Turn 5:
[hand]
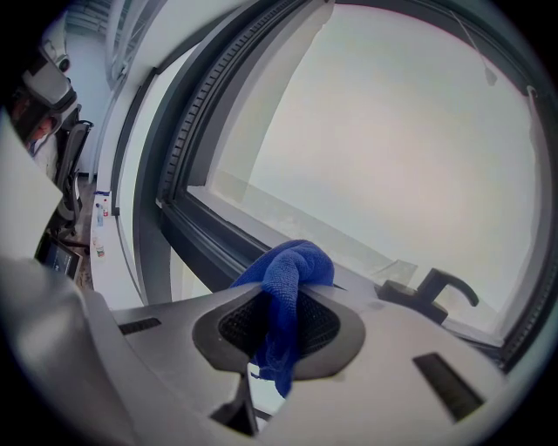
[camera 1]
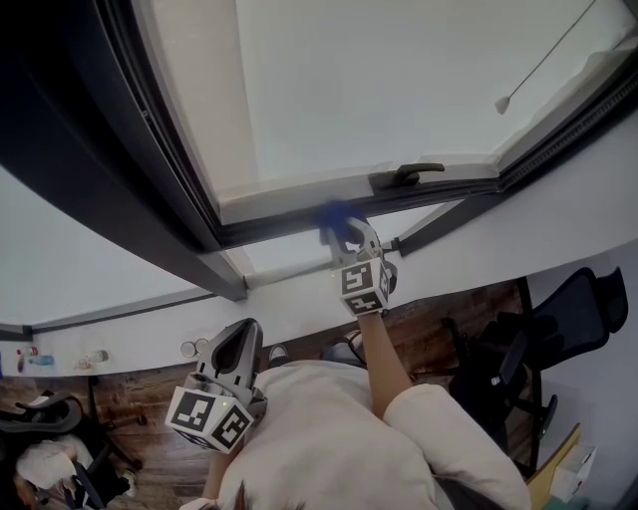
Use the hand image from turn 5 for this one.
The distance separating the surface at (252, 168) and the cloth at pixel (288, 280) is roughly 7 in.
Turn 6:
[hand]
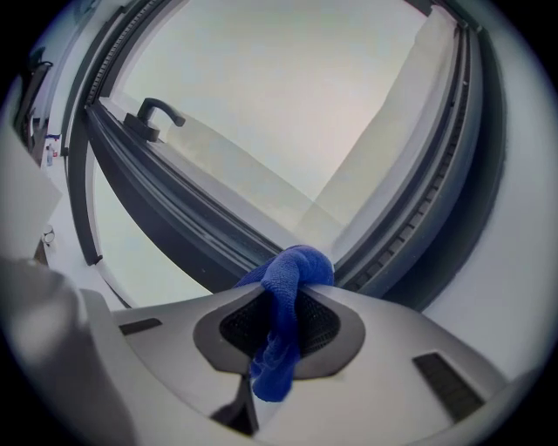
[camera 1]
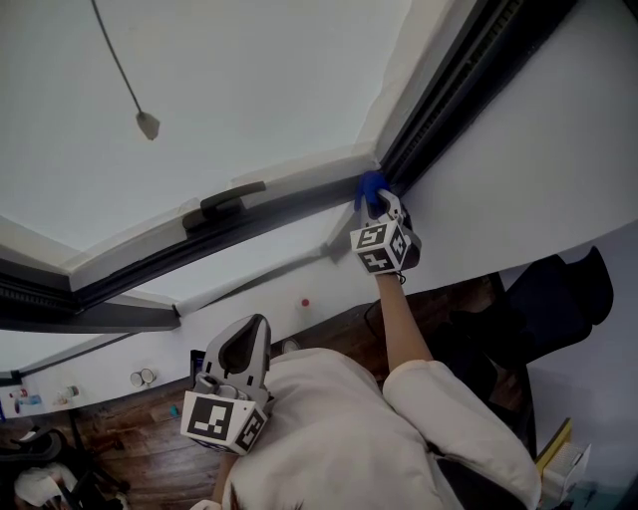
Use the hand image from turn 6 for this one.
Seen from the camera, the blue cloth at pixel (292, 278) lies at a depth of 4 in.
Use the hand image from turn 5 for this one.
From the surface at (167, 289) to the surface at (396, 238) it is 21 in.
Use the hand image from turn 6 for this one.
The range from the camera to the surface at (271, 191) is 7 in.
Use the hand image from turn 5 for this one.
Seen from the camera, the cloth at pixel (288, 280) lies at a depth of 3 in.
